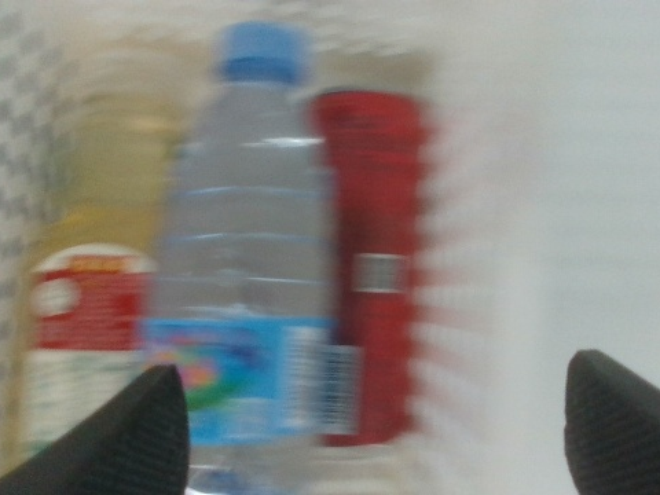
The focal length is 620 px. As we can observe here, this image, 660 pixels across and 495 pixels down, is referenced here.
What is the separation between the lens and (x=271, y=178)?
0.750 ft

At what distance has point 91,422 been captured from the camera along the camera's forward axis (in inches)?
3.78

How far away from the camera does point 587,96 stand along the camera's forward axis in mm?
328

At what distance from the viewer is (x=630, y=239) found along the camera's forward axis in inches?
12.49

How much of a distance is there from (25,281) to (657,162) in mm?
306

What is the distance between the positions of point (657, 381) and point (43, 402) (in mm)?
278

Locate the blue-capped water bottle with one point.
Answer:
(250, 248)

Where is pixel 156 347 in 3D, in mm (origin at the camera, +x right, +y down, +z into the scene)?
(-60, 34, 218)

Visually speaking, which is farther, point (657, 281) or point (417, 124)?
point (657, 281)

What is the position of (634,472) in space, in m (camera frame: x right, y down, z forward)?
(0.046, 0.034, 0.092)

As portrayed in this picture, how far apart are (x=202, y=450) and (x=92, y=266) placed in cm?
7.9

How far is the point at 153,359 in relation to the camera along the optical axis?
0.218 metres

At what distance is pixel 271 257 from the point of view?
0.734 ft

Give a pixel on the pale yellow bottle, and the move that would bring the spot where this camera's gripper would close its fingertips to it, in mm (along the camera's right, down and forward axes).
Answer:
[94, 261], offset (-96, -26, 114)

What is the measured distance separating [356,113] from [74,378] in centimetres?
15.5

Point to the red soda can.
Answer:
[374, 261]

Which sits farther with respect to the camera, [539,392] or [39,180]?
[539,392]

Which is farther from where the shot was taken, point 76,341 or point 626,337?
point 626,337

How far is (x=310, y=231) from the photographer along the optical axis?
23.1cm

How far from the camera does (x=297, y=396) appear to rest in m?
0.217
